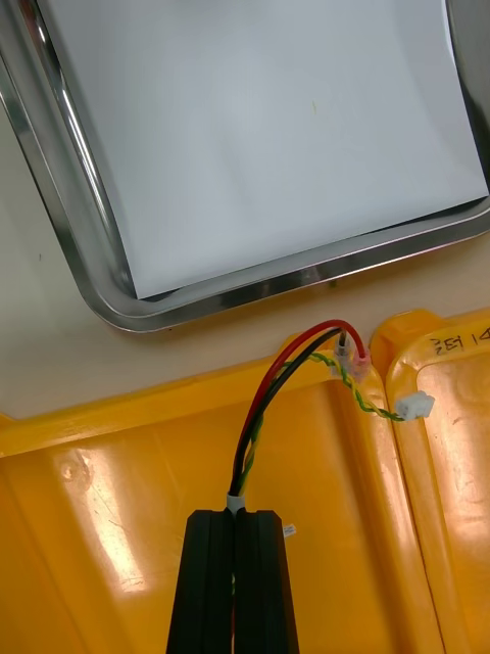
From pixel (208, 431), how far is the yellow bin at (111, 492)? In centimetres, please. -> 9.5 centimetres
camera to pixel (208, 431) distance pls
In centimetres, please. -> 28.7 centimetres
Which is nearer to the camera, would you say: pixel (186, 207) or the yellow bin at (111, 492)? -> pixel (186, 207)
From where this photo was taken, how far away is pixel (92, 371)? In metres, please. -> 0.288 metres
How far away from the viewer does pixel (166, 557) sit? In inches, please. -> 12.6 inches
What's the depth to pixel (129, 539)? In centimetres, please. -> 31.9 centimetres
